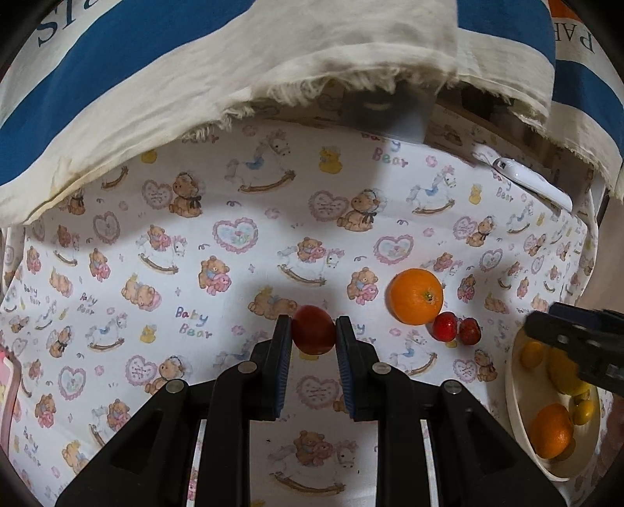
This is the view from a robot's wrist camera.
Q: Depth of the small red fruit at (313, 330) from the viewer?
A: 0.116 meters.
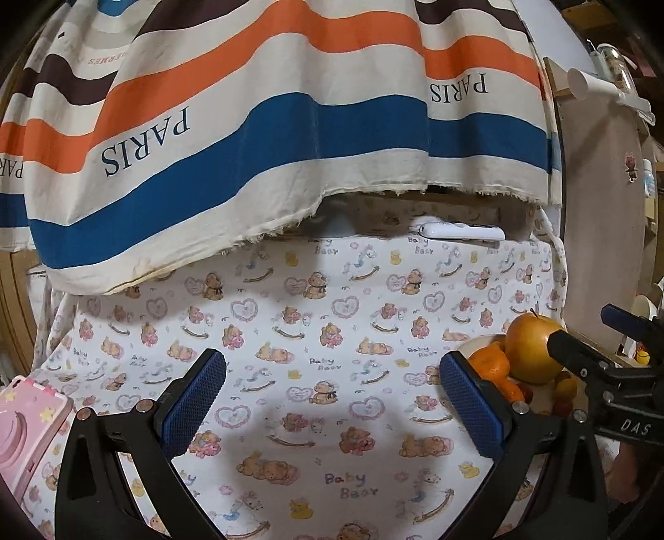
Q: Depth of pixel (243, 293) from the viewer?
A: 0.307 meters.
